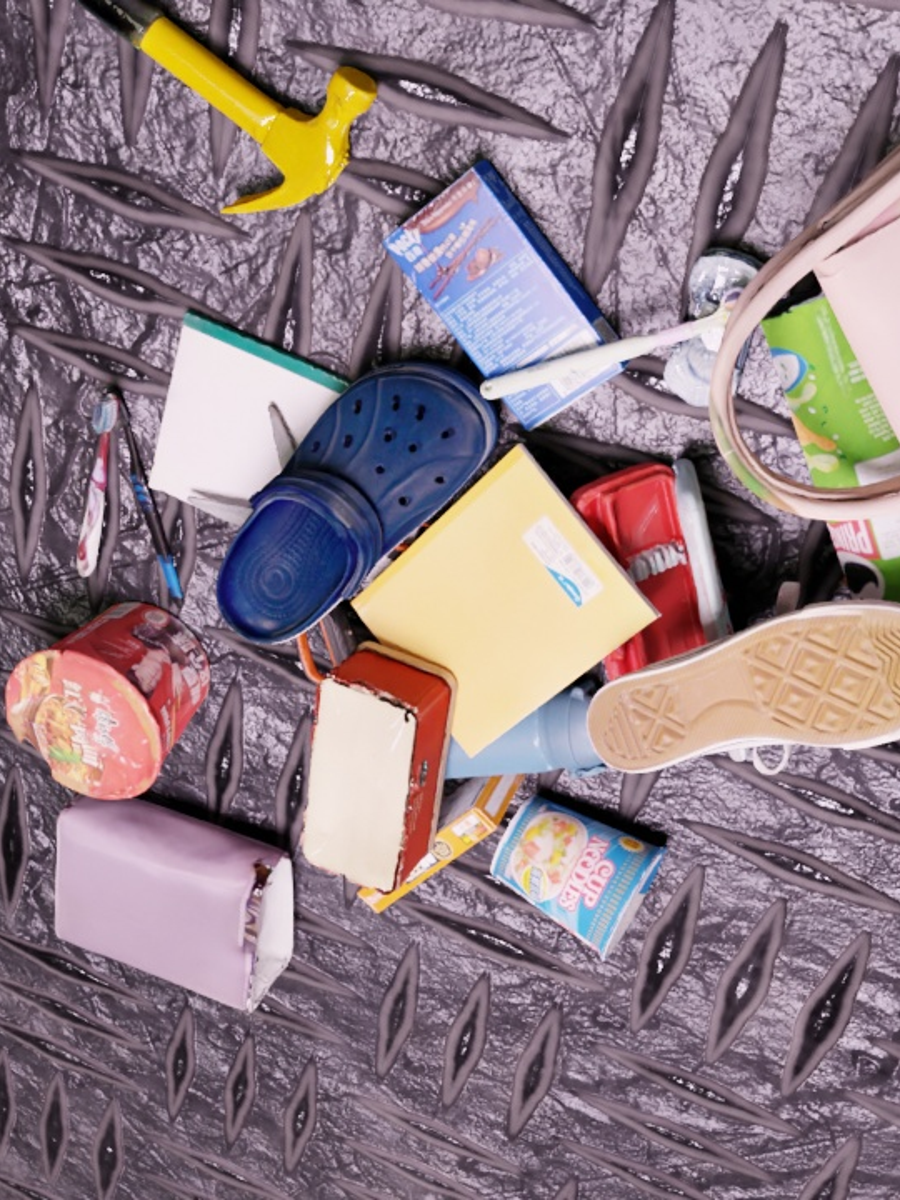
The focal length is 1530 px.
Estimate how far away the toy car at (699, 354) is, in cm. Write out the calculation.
Edge pixels: (738, 248), (682, 400)
Physical size parallel to the image plane: about 10.0 cm
Apparent size = sqrt((738 - 682)^2 + (400 - 248)^2) = 162 px
Depth = focal length * physical size / apparent size = 1530 * 10.0 / 162 = 94.4 cm
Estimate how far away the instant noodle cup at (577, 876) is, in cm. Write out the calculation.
Edge pixels: (506, 827), (638, 905)
Physical size parallel to the image plane: about 11.7 cm
Apparent size = sqrt((638 - 506)^2 + (905 - 827)^2) = 153 px
Depth = focal length * physical size / apparent size = 1530 * 11.7 / 153 = 117.0 cm
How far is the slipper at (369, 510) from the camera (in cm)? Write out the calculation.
Edge pixels: (467, 377), (225, 621)
Physical size parallel to the image plane: about 23.4 cm
Apparent size = sqrt((467 - 225)^2 + (621 - 377)^2) = 344 px
Depth = focal length * physical size / apparent size = 1530 * 23.4 / 344 = 104.1 cm
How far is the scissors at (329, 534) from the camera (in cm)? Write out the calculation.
Edge pixels: (434, 369), (244, 638)
Physical size parallel to the image plane: about 24.2 cm
Apparent size = sqrt((434 - 244)^2 + (638 - 369)^2) = 329 px
Depth = focal length * physical size / apparent size = 1530 * 24.2 / 329 = 112.5 cm
